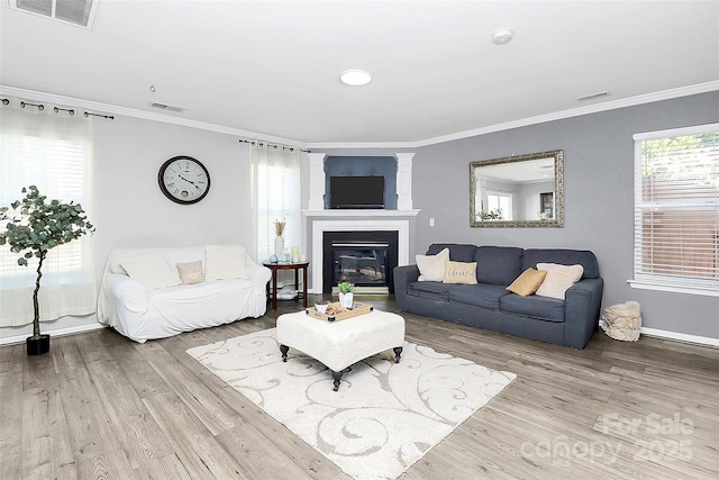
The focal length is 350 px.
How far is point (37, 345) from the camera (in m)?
3.139
